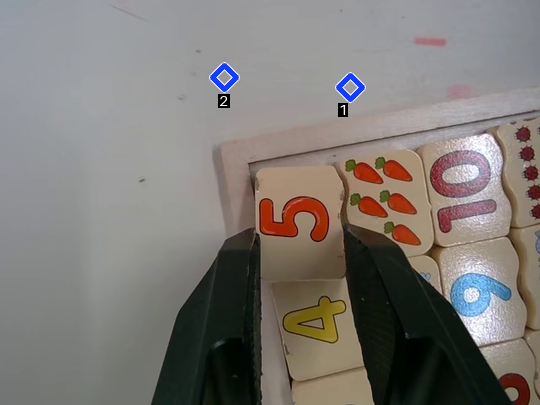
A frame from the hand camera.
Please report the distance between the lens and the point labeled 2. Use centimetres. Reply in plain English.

That's 11.2cm.

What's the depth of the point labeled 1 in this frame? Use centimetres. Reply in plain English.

11.4cm or so.

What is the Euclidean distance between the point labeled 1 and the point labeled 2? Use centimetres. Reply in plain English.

Close to 4.3cm.

